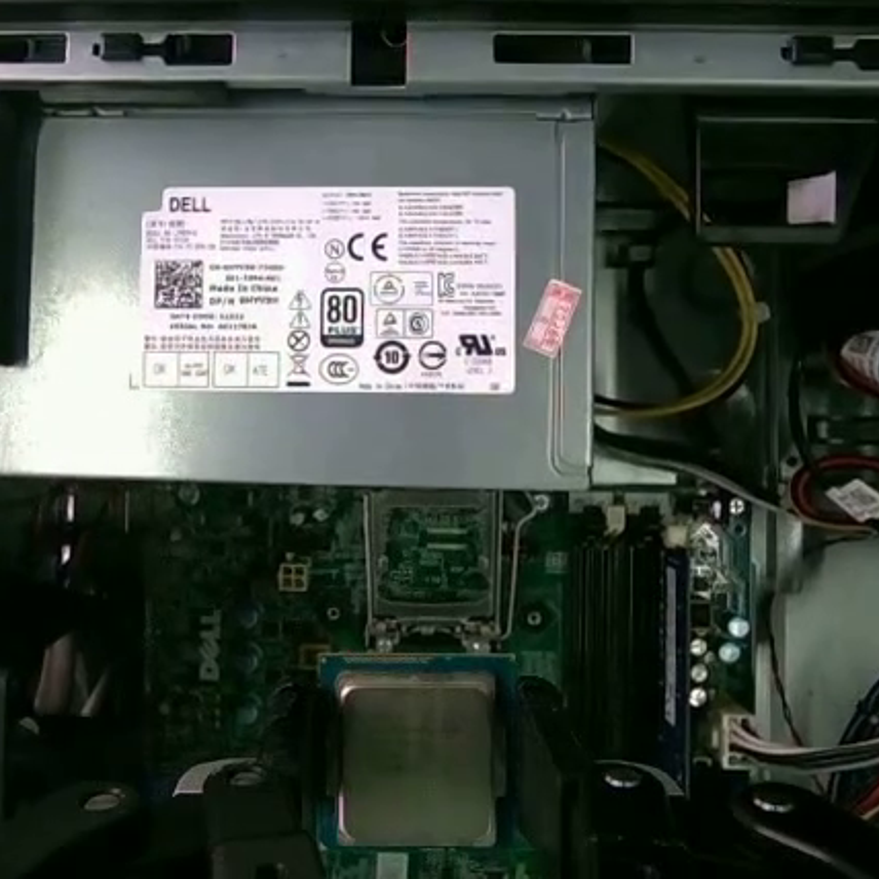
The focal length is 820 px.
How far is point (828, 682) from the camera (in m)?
0.310
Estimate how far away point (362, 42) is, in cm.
16.0
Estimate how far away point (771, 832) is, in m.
0.099
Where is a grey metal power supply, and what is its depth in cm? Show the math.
Pixel: (292, 288)
Edges: (31, 288), (590, 295)
Apparent size = sqrt((590 - 31)^2 + (295 - 288)^2) = 559 px
Real size: about 11.6 cm
Distance = focal length * real size / apparent size = 820 * 11.6 / 559 = 17.0 cm
